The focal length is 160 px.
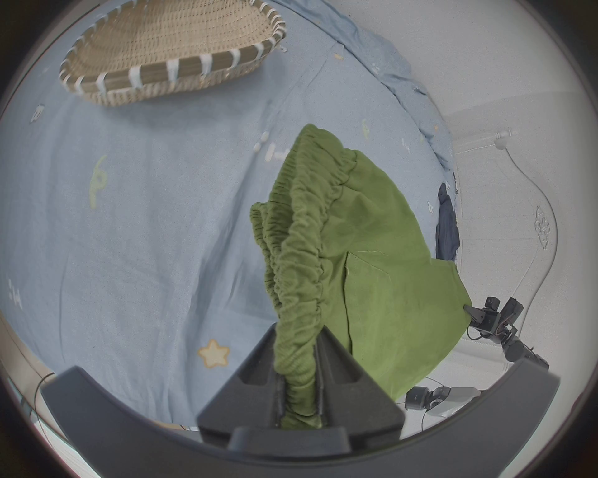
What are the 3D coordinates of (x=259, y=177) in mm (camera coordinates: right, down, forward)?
(-43, -68, 169)

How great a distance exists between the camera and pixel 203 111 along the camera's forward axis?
0.133 meters

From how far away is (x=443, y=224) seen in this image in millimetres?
508

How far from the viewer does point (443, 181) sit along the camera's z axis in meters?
0.589

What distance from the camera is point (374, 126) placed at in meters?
0.297

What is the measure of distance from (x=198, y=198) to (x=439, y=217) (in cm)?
75.2

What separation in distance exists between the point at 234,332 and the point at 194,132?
21.9cm

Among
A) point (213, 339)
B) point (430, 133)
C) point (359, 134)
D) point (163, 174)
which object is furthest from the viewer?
point (430, 133)

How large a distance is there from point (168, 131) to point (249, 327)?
0.227m

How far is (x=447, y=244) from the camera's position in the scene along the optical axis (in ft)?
1.671

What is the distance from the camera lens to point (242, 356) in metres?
0.156

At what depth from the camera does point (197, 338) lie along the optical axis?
13.3 cm

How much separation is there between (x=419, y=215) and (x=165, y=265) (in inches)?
21.47

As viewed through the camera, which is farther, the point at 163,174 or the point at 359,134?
the point at 359,134

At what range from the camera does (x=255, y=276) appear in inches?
6.60

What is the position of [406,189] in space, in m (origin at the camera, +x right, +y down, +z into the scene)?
(0.276, -0.129, 0.355)

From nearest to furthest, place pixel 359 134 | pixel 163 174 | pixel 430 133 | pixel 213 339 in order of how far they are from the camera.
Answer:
pixel 163 174, pixel 213 339, pixel 359 134, pixel 430 133

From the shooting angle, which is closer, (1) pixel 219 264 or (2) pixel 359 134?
(1) pixel 219 264

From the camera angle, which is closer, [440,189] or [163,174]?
[163,174]

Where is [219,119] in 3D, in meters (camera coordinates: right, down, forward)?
(-0.088, -0.133, 0.143)

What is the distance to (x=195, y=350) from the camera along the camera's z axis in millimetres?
130

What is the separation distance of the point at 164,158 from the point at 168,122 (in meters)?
0.043

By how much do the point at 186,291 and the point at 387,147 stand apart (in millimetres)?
454
